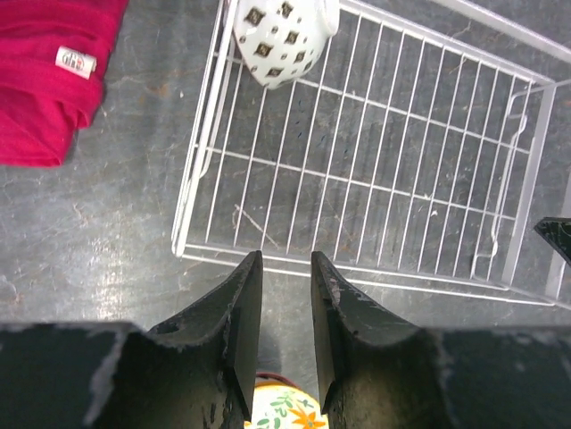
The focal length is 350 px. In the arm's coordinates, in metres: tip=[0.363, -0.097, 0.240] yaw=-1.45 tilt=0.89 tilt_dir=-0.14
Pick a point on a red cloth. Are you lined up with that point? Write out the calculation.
Red cloth: pixel (49, 80)
Going straight down, the gripper lands at: (223, 226)
Offset right in the image: about -0.146 m
Offset up in the image: about 0.127 m
Image right, in the arm's axes = (cos(yaw), sin(yaw)) = (cos(-1.45), sin(-1.45)) = (0.121, -0.993)
Image up, in the arm's axes = (-sin(yaw), cos(yaw)) = (0.993, 0.121)
Move = offset right * image right + offset up * image up = -0.146 * (0.121, -0.993) + 0.127 * (0.993, 0.121) = (0.108, 0.160) m
Goal = tip + move = (0.363, -0.097) + (0.108, 0.160) = (0.471, 0.063) m
Distance to move = sqrt(0.108^2 + 0.160^2) = 0.193 m
Lined up (within 0.02 m)? 0.193 >= 0.02, so no
